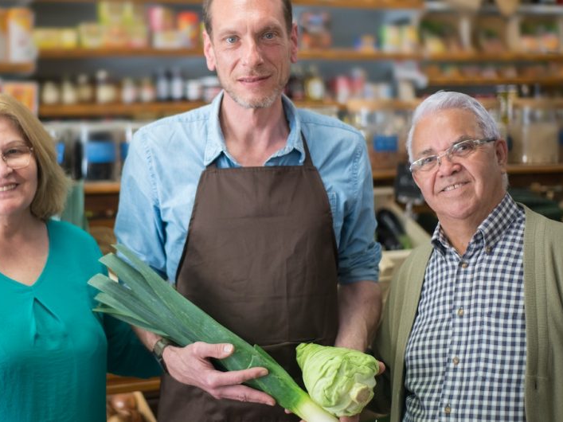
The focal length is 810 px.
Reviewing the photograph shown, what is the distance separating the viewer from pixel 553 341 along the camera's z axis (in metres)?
1.70

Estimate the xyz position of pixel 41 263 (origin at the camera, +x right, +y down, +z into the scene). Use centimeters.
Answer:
(-56, 12, 185)

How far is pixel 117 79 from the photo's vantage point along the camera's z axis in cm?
657

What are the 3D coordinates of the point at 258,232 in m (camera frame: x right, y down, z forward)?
(-0.05, 0.05, 1.92)

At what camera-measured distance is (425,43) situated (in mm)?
7680

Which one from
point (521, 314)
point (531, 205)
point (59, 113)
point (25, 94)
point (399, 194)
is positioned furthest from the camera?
point (59, 113)

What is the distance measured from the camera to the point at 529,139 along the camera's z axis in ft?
16.7

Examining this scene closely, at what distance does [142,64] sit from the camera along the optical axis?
22.1 ft

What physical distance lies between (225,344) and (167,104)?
496 centimetres

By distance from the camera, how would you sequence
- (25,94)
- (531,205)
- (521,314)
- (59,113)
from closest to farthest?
(521,314) < (531,205) < (25,94) < (59,113)

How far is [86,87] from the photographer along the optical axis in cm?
625

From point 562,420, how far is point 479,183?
517mm

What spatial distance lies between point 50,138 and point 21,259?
30 cm

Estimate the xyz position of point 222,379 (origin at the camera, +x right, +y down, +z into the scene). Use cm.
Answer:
(-12, 35, 167)

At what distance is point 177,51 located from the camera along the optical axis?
6363 mm

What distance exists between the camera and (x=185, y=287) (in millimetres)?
1950

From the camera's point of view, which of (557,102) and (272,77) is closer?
(272,77)

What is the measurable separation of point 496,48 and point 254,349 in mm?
6819

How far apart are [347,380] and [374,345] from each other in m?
0.42

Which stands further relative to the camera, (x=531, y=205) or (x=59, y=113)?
(x=59, y=113)

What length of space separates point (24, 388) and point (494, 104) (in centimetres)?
365

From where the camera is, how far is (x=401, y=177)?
3794 mm

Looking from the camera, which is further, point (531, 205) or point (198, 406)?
point (531, 205)
